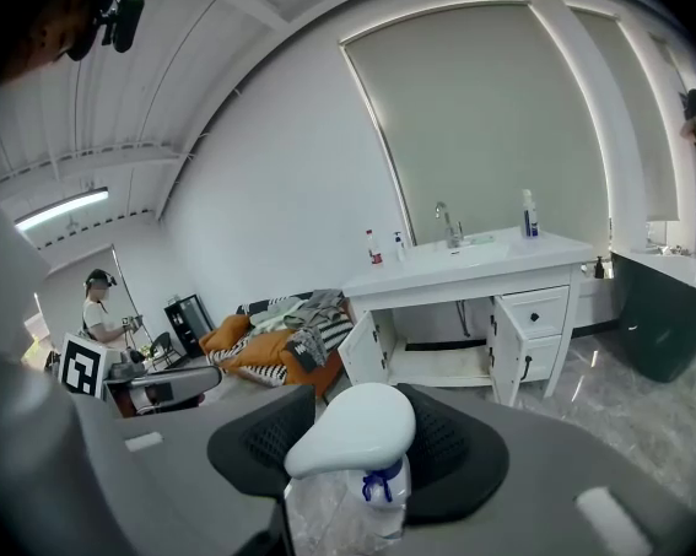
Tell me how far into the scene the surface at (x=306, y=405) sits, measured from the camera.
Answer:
9.3 cm
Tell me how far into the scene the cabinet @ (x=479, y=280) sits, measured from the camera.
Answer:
57.8 cm
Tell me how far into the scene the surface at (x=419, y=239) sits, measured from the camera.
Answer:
124.3 cm
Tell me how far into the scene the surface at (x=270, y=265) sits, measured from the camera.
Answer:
171.3 cm
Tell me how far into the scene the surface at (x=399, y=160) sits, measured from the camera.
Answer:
111.0 cm
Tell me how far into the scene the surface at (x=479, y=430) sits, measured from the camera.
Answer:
4.7 cm
